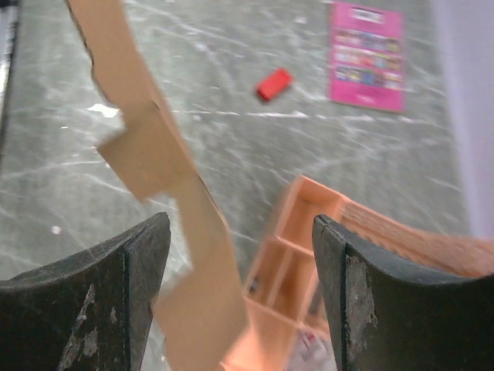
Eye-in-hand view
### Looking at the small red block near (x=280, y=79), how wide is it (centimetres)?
3

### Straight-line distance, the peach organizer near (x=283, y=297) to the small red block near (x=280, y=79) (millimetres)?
329

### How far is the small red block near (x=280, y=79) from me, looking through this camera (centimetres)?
48

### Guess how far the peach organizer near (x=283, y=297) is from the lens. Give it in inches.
16

